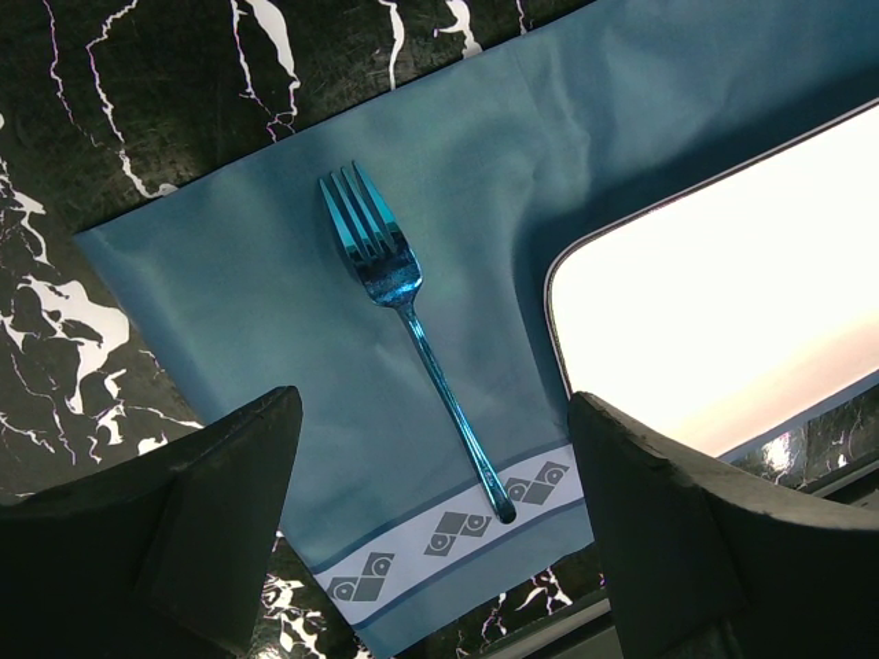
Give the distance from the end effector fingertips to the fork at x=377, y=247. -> 3.5 inches
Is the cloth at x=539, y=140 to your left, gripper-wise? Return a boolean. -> false
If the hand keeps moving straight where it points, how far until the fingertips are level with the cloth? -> 5.1 inches
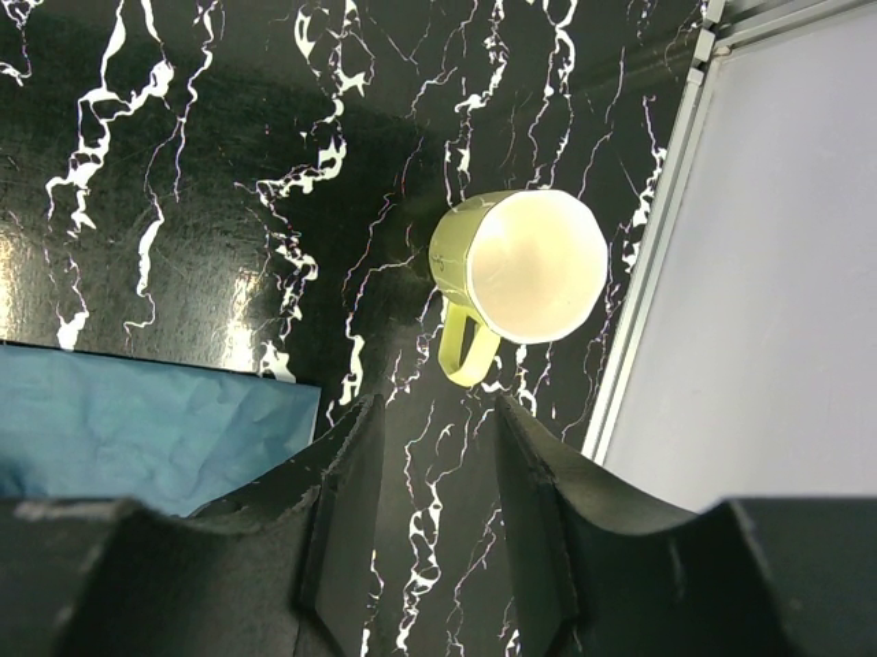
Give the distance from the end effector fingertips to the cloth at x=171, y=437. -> 11.0 inches
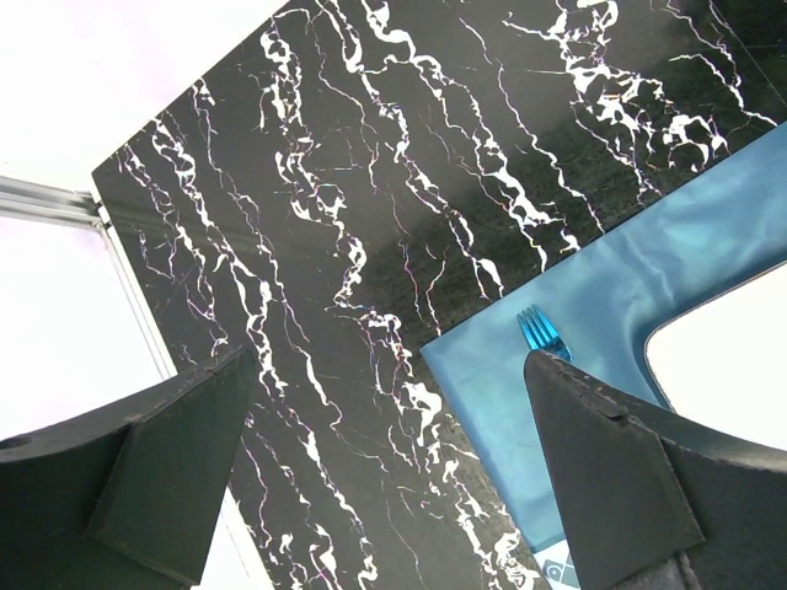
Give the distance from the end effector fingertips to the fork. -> 10.6 inches
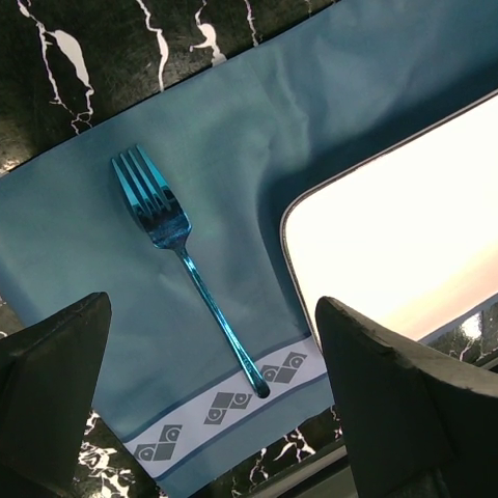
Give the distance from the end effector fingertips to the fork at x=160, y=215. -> 3.5 inches
